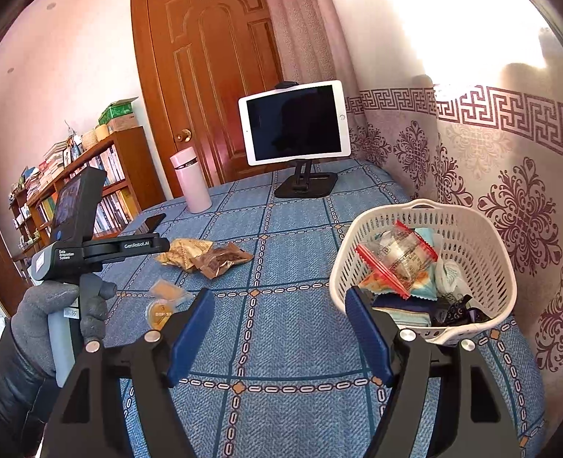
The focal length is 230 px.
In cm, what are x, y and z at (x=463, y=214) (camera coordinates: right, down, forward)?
(20.4, -1.7, 19.2)

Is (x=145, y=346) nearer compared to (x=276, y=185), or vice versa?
(x=145, y=346)

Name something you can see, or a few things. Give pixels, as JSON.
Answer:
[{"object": "basket", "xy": [475, 223]}]

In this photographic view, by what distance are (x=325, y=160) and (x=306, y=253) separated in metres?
0.47

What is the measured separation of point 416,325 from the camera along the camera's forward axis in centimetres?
13.3

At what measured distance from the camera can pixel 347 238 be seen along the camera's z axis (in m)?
0.22

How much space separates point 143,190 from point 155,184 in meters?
0.11

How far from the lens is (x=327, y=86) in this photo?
15.39 inches

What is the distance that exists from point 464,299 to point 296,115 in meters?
0.44

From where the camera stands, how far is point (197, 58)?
2.729 ft

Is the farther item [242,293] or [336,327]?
[242,293]

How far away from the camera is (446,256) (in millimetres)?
218

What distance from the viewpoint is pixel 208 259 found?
321mm

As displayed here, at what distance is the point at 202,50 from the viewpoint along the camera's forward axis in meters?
0.81

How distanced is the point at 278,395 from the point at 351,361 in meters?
0.07

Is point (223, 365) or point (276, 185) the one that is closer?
point (223, 365)

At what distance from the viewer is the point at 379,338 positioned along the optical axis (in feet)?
0.23

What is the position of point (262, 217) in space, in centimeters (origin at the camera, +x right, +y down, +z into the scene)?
(-3.9, -2.2, 45.0)
